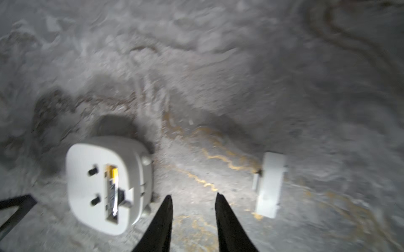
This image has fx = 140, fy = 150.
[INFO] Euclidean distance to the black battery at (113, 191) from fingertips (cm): 10.1
